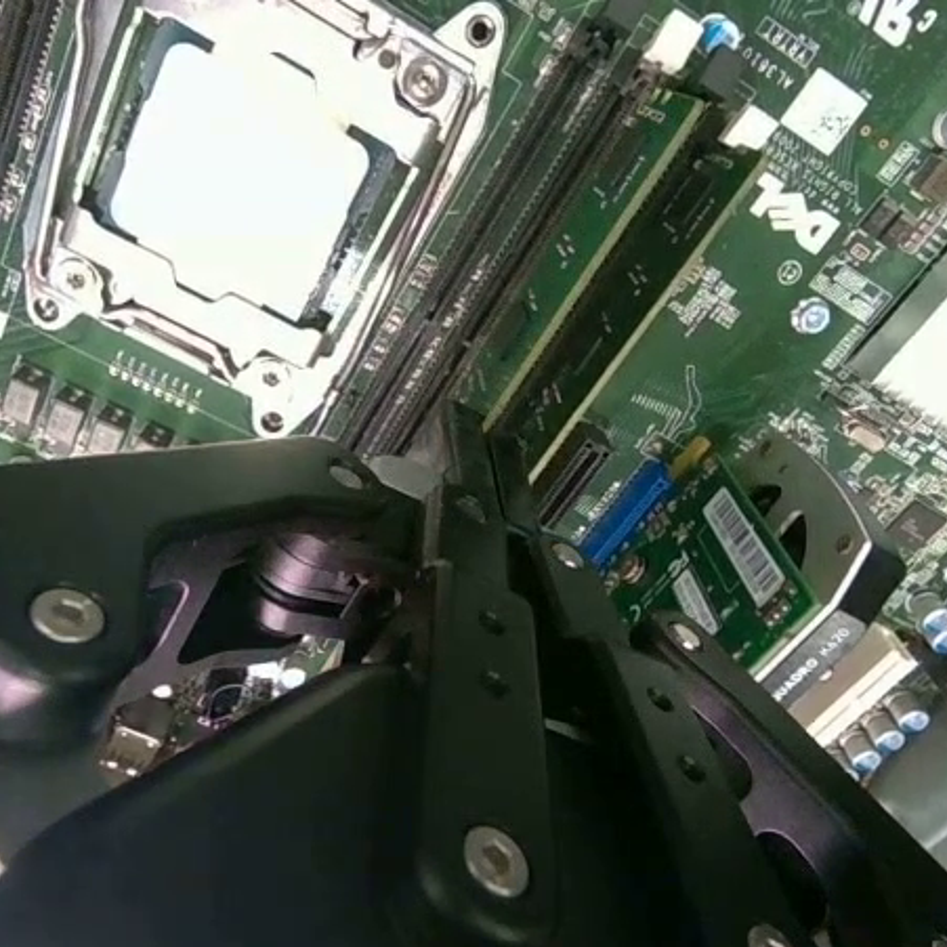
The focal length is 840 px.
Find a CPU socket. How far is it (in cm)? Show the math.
Position in the image: (255, 162)
Endpoints: (51, 150), (429, 230)
Size in pixels = √((429 - 51)² + (230 - 150)²) = 386 px
True size ≈ 7.9 cm
Depth = focal length × true size / size in pixels = 840 × 7.9 / 386 = 17.2 cm
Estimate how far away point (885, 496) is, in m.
0.21
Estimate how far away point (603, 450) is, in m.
0.19
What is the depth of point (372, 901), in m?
0.06
